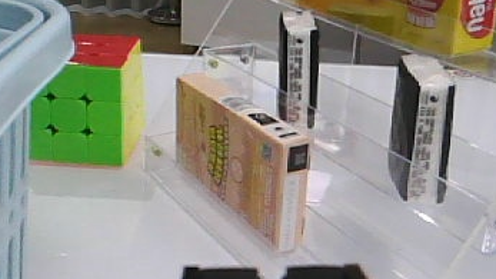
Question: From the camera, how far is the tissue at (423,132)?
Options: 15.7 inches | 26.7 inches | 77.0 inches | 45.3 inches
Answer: 15.7 inches

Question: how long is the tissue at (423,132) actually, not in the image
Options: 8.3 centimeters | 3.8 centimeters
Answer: 8.3 centimeters

